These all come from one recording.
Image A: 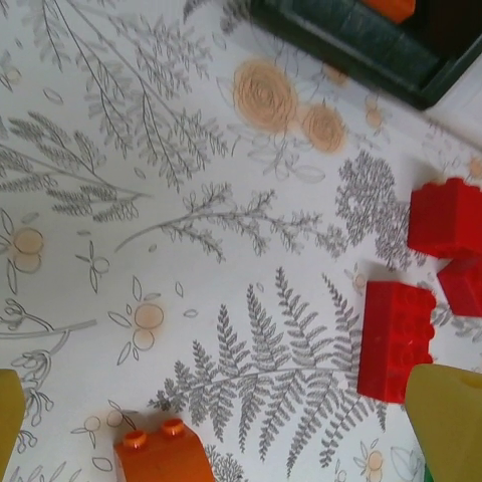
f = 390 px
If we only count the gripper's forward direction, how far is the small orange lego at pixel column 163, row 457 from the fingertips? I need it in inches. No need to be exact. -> Approximately 1in
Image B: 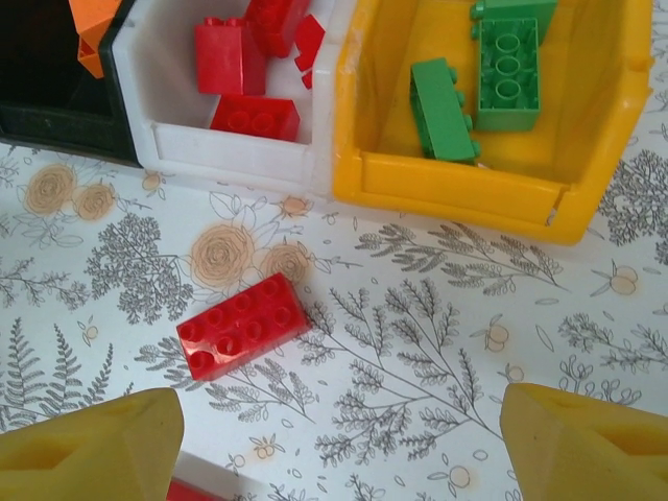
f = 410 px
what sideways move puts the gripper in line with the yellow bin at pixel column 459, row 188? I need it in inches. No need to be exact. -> Right 2in
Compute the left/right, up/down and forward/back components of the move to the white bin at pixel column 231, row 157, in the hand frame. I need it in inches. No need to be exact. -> Left 2in, then up 1in, then forward 6in
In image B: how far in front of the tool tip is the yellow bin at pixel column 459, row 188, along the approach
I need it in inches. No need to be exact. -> Approximately 5in
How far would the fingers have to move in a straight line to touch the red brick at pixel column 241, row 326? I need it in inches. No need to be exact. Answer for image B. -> Approximately 5in
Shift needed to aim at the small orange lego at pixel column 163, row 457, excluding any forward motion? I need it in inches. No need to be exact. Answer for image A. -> Left 1in, then down 3in
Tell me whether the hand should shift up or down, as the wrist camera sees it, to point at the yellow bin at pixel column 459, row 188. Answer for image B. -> Up
